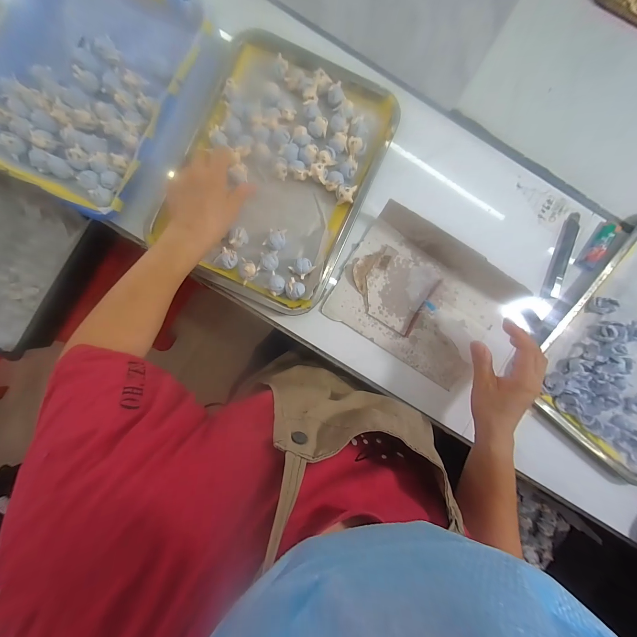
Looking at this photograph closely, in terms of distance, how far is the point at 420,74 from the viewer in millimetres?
418

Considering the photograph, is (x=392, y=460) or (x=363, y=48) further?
(x=363, y=48)

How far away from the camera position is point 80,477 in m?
0.173

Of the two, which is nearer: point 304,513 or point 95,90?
point 304,513

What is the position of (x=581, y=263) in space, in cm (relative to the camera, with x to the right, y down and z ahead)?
(39.6, -8.2, 41.4)

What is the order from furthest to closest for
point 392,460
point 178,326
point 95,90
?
point 178,326 > point 95,90 > point 392,460

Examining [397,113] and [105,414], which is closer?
[105,414]

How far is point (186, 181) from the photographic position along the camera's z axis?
1.042ft

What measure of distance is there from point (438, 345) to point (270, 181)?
350 millimetres

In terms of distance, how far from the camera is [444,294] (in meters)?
0.414

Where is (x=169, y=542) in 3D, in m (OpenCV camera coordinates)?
(-0.087, 0.130, 0.160)

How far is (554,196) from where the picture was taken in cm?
41.8

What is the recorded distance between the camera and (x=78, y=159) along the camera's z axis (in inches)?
14.80

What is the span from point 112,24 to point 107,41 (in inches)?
0.98

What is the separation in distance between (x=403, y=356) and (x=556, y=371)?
0.752 ft

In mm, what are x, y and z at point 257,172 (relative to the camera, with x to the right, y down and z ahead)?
(-90, -213, 402)

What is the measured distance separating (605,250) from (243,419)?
0.564 m

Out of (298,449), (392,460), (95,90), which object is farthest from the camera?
(95,90)

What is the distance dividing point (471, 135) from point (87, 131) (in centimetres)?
55.9

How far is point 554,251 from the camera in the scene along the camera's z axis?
0.420 meters

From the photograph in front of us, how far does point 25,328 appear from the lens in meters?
0.614

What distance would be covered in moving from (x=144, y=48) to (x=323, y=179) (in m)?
0.313

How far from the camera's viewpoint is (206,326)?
3.924ft
